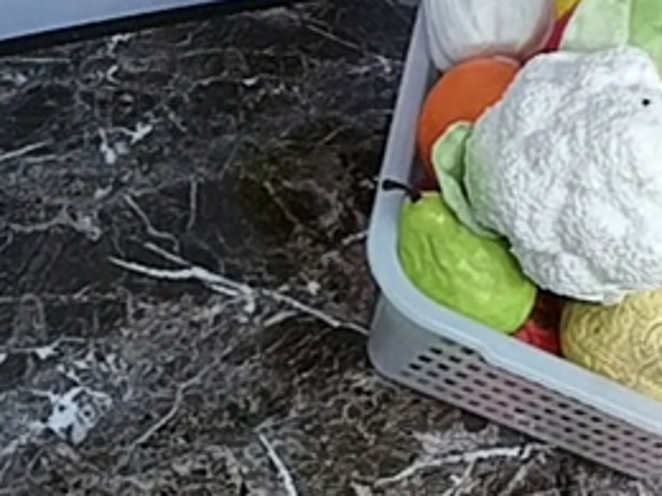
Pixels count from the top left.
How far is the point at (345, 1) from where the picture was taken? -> 67.8 centimeters
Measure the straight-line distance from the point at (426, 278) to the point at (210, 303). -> 12.8 centimeters
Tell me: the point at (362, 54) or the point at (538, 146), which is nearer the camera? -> the point at (538, 146)
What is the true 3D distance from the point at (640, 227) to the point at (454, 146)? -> 8.4 centimeters
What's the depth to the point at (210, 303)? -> 46.1 centimeters
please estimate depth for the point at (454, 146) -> 35.7 centimeters
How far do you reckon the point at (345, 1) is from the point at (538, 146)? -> 37.4 centimeters
